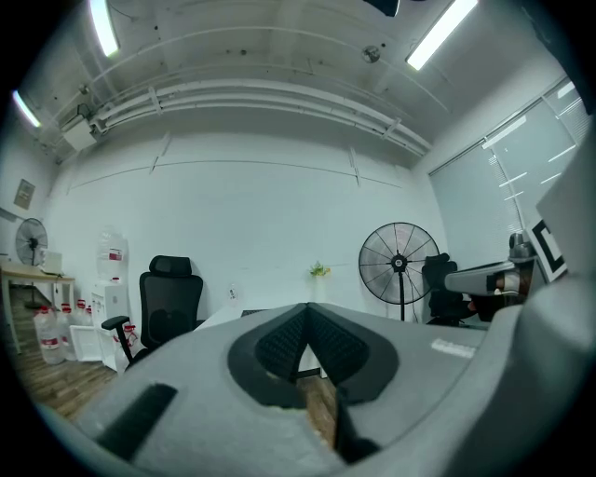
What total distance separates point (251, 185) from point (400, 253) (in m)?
1.566

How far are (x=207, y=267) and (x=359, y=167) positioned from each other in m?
2.068

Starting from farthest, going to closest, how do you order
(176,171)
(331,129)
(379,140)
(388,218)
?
(379,140) → (331,129) → (388,218) → (176,171)

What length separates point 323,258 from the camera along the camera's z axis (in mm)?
1274

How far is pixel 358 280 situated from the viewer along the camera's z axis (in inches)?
51.35

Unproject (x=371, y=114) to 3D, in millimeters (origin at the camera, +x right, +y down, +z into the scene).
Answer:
(834, -1453, 1241)

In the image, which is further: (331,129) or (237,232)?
(331,129)

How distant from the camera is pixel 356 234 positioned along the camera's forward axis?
4.644 ft

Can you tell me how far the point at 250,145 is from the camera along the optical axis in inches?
54.39

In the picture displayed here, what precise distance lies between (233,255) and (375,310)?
1.497m

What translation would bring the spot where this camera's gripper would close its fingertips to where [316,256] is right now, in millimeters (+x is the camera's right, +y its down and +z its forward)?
(134, 129, 1152)

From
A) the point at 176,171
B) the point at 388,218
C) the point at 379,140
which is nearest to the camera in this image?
the point at 176,171

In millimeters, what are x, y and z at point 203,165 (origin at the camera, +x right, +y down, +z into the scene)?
(-1012, -745, 1202)

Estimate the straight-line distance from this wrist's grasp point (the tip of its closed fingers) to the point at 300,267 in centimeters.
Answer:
111.8

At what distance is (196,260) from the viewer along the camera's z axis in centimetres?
101.2

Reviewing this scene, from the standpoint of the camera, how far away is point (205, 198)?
1.138 meters

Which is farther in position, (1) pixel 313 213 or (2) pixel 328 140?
(2) pixel 328 140

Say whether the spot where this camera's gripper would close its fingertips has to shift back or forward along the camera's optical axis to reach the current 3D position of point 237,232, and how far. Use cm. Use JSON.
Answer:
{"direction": "forward", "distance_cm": 103.9}

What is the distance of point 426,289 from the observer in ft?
3.436

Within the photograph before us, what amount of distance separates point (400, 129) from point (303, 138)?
134.5 cm

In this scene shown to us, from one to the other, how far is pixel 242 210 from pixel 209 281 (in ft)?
2.222

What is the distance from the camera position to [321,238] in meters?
1.314

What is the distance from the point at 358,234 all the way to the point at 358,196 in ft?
1.561

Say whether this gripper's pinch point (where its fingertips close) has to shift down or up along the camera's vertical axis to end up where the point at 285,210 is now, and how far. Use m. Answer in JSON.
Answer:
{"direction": "up", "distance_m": 0.303}

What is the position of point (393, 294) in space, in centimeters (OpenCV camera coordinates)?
(87.6, 55.1, 113.0)

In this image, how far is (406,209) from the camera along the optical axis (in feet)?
5.669

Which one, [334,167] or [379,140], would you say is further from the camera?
[379,140]
